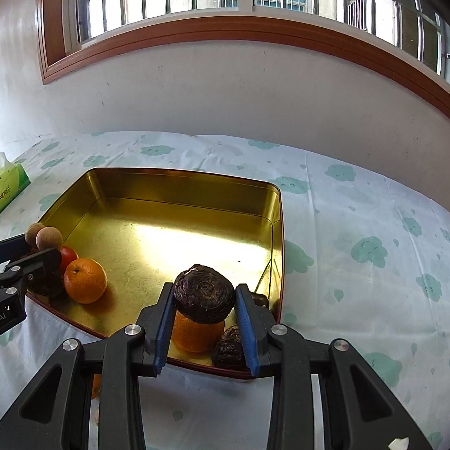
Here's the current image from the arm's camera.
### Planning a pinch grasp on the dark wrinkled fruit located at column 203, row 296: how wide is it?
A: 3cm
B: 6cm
A: 3cm

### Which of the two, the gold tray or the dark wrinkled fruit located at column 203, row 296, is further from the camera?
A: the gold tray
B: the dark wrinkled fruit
A: the gold tray

